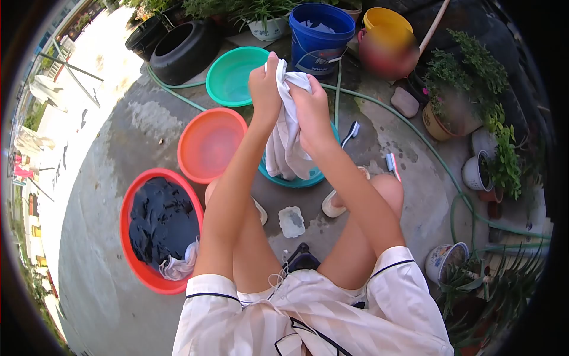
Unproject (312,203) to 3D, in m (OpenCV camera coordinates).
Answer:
(0.132, 0.114, 0.760)

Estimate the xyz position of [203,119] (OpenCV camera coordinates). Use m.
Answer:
(-0.364, -0.264, 0.775)

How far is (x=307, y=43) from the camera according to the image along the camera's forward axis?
2.163ft

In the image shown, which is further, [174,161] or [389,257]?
[174,161]

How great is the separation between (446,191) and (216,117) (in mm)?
1269

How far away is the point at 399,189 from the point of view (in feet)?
0.999

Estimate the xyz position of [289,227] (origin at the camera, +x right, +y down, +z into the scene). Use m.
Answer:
(0.037, 0.219, 0.755)

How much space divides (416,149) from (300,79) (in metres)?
0.906

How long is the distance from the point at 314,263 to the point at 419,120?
97.7 cm

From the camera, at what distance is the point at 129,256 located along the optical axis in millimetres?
643

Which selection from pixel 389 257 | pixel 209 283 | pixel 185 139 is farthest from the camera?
pixel 185 139

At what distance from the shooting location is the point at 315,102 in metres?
0.222

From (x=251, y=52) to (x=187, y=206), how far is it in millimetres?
839

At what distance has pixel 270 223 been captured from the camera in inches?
30.51

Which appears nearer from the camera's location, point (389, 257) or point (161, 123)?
point (389, 257)

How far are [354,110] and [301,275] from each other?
0.836 m

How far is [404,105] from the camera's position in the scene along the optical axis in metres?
0.801

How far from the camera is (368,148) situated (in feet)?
2.713

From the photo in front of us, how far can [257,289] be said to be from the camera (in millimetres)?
387

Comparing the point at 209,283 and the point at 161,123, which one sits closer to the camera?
the point at 209,283

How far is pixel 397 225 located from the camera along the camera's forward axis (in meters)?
0.249

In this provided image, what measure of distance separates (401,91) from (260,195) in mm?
1005

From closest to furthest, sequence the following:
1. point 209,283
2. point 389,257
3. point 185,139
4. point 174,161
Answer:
1. point 209,283
2. point 389,257
3. point 185,139
4. point 174,161
